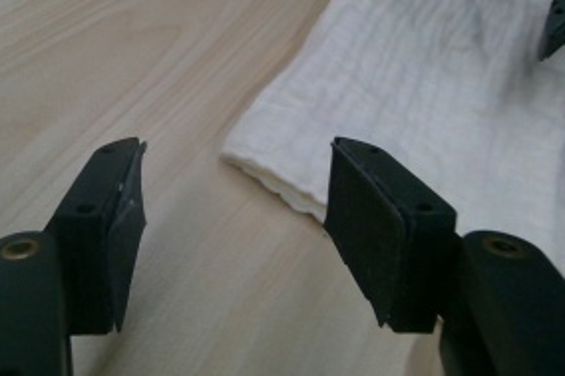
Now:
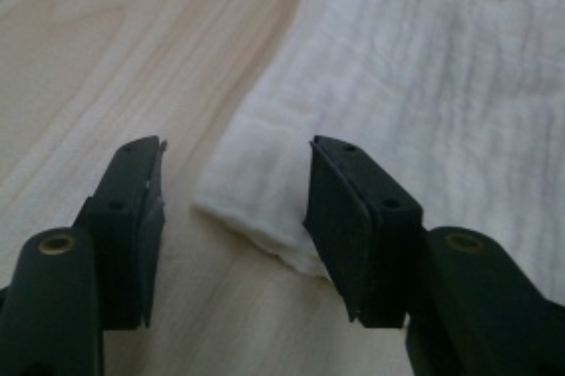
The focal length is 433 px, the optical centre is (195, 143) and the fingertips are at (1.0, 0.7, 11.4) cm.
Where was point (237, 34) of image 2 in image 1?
[260, 50]
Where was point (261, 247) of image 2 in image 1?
[267, 186]
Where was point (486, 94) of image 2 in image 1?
[445, 111]
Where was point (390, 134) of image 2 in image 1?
[367, 124]
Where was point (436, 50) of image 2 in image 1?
[409, 76]
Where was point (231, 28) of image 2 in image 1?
[256, 46]
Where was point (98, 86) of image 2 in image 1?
[159, 77]
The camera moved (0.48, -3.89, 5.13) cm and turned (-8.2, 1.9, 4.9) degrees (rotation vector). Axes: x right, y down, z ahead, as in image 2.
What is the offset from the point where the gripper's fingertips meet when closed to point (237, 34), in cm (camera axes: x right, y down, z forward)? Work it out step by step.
Match in image 1: (260, 50)
Lens distortion: small
Corrected for the turn = (260, 50) rotated by (8.2, -1.9, -4.9) degrees = (237, -22)
Parallax in y = -22 - 34 = -56 px
Pixels from centre = -22 - 143 = -165 px
Depth = (focal length × move down - pixels from centre × move ahead) / parallax = (433 × (-3.89) - (-165) × 5.13) / (-56) = (-1684.37 - (-846.45)) / (-56) = -837.92 / (-56) = 15.0 cm
Right of the camera = (x - centre x) × depth / focal length = (237 - 195) × 15.0 / 433 = 1.5 cm
Down from the camera = (y - centre y) × depth / focal length = (34 - 143) × 15.0 / 433 = -3.8 cm
Offset = (right, down, depth) - fingertips = (1.5, -3.8, 15.0) - (1.0, 0.7, 11.4) = (0.5, -4.5, 3.6) cm
If I closed now, would that point be between the fingertips? no
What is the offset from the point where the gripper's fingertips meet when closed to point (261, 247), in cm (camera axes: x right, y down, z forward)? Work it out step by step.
Match in image 1: (267, 186)
Lens distortion: small
Corrected for the turn = (267, 186) rotated by (8.2, -1.9, -4.9) degrees = (253, 118)
Parallax in y = 118 - 247 = -129 px
Pixels from centre = 118 - 143 = -25 px
Depth = (focal length × move down - pixels from centre × move ahead) / parallax = (433 × (-3.89) - (-25) × 5.13) / (-129) = (-1684.37 - (-128.25)) / (-129) = -1556.12 / (-129) = 12.1 cm
Right of the camera = (x - centre x) × depth / focal length = (261 - 195) × 12.1 / 433 = 1.8 cm
Down from the camera = (y - centre y) × depth / focal length = (247 - 143) × 12.1 / 433 = 2.9 cm
Offset = (right, down, depth) - fingertips = (1.8, 2.9, 12.1) - (1.0, 0.7, 11.4) = (0.8, 2.2, 0.7) cm
If I closed now, would that point be between the fingertips? no
